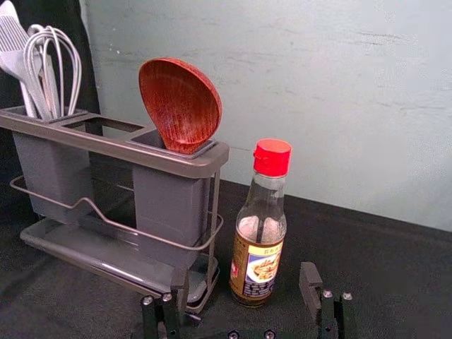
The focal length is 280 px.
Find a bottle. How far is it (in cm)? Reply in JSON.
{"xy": [261, 226], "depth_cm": 24.2}
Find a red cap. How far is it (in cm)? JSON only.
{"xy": [272, 153], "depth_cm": 21.3}
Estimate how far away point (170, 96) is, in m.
0.19
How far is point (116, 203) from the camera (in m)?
0.42
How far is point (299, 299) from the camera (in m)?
0.30
